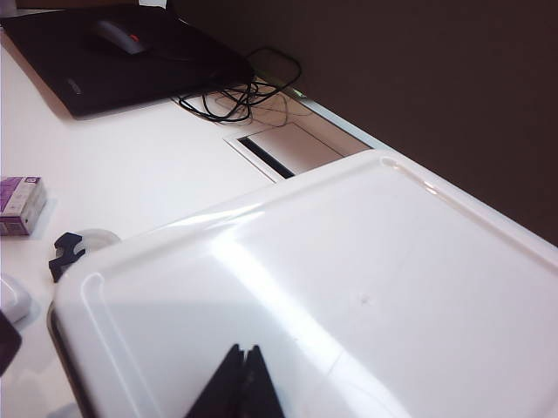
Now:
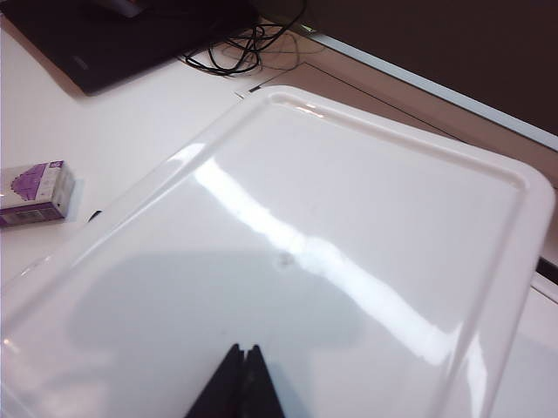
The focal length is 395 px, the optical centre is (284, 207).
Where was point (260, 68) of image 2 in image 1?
[250, 120]
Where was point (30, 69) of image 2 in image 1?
[21, 84]
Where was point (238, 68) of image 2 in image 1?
[229, 117]
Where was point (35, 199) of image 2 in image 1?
[3, 212]
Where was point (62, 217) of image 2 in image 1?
[27, 234]
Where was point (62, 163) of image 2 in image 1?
[38, 179]
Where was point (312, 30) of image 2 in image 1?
[302, 96]
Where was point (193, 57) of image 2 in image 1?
[186, 100]
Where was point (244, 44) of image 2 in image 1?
[238, 97]
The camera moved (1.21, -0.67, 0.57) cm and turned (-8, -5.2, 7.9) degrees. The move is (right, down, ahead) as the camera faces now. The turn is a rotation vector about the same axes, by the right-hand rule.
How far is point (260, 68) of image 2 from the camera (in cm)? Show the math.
In image 1: (250, 120)
Lens distortion: small
Corrected for the turn = (250, 120) rotated by (8, 5.2, -7.9) degrees = (269, 64)
Shift in x = 269 − 260 = 9 px, too small to triangulate
Depth ≈ 51.1 cm
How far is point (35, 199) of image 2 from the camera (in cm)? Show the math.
In image 1: (3, 212)
Lens distortion: small
Corrected for the turn = (3, 212) rotated by (8, 5.2, -7.9) degrees = (53, 192)
Shift in x = 53 − 35 = 18 px
Pixels from centre = 53 − 284 = -231 px
Depth = (focal length × move right − pixels from centre × move ahead) ÷ shift = (395 × 1.21 − (-231) × 0.57) ÷ 18 = (477.95 − (-131.67)) ÷ 18 = 609.62 ÷ 18 = 33.9 cm
